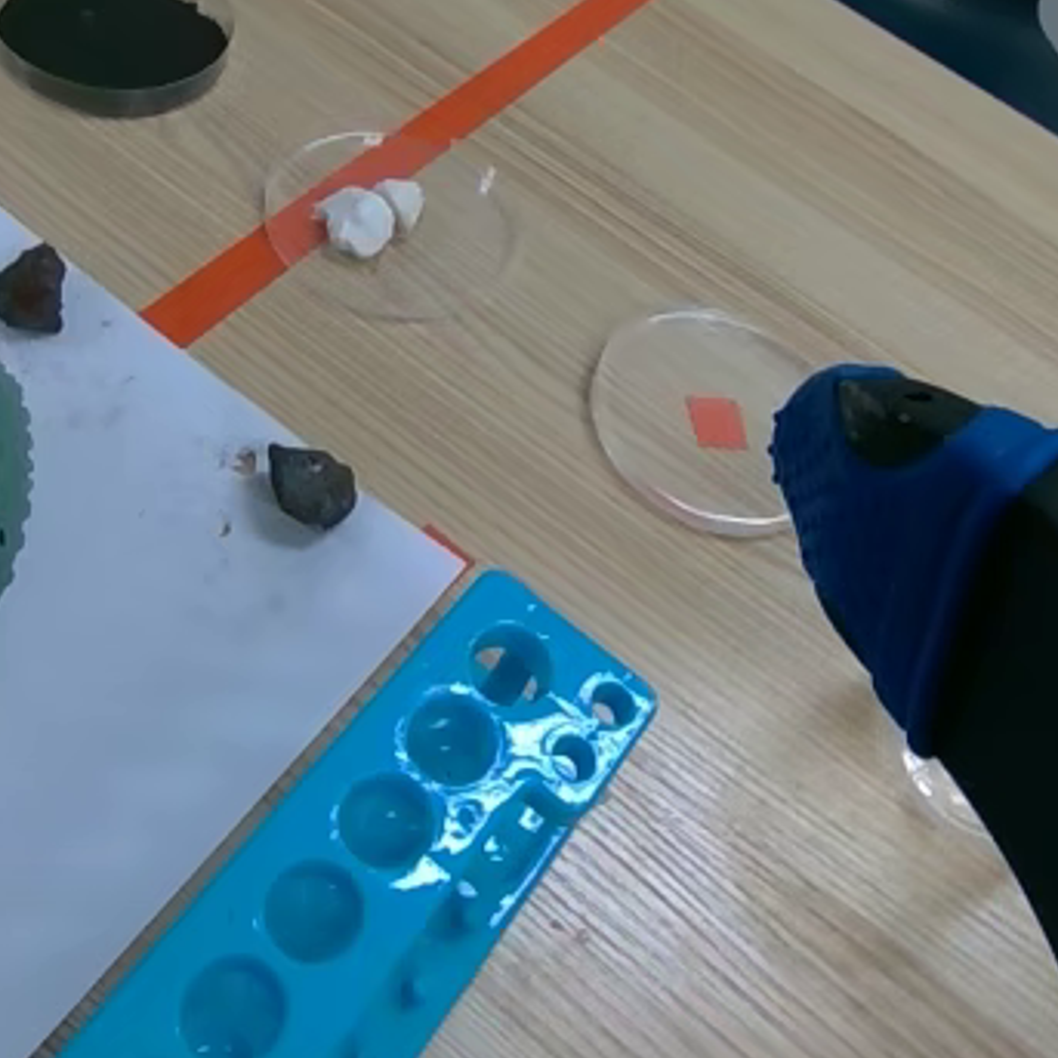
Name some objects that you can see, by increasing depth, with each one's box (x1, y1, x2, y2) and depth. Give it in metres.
- dark rock: [268, 444, 358, 531]; 0.350 m
- white rock: [315, 188, 398, 259]; 0.422 m
- clear petri dish: [589, 308, 811, 537]; 0.423 m
- white rock: [373, 179, 426, 238]; 0.440 m
- clear petri dish: [262, 130, 518, 321]; 0.444 m

